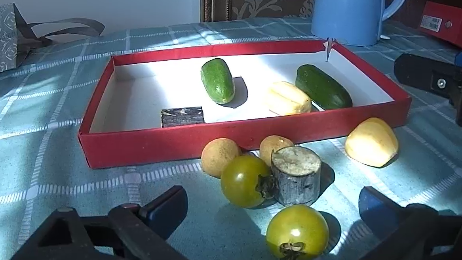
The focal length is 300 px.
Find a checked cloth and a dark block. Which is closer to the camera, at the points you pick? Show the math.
Checked cloth: at (46, 112), depth ≈ 26.5 cm
Dark block: at (182, 117), depth ≈ 21.8 cm
Comparison: 21.8 < 26.5
Closer to the camera: dark block
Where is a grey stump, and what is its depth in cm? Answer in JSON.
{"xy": [295, 169], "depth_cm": 18.4}
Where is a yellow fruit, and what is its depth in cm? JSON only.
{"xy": [370, 142], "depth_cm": 23.2}
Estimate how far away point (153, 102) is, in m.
0.297
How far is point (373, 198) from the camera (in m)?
0.121
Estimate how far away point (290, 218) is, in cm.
14.9
